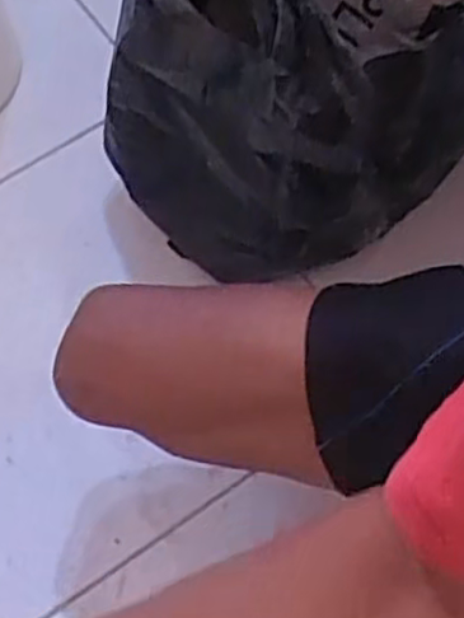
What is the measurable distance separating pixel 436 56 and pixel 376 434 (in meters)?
0.259

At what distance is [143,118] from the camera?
0.797m

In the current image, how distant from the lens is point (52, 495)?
0.804 metres

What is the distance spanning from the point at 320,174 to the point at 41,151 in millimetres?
401

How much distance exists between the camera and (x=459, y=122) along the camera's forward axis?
72.0 cm

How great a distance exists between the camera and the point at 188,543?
2.570 feet

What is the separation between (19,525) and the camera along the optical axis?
0.795m

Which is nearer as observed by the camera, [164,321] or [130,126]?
[164,321]

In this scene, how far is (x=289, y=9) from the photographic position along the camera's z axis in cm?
52.3

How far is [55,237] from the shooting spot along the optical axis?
0.905 meters

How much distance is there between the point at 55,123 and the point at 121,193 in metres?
0.129

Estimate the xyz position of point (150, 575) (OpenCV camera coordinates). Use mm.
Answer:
(-69, 226, 776)

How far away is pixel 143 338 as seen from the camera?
578 millimetres

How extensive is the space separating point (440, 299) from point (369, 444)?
0.103 m

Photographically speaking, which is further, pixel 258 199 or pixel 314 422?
pixel 258 199

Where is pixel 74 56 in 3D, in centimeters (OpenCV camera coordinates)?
(-17.0, -27.3, 96.8)

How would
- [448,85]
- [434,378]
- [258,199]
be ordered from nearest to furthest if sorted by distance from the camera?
[434,378]
[448,85]
[258,199]

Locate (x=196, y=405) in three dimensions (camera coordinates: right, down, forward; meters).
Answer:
(-0.023, 0.061, 0.580)

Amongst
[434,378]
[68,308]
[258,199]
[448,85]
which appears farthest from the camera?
[68,308]

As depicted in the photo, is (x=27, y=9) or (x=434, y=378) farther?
(x=27, y=9)

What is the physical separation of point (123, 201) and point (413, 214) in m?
0.285

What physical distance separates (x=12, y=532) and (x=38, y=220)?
1.001 feet

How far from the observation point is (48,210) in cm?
91.2
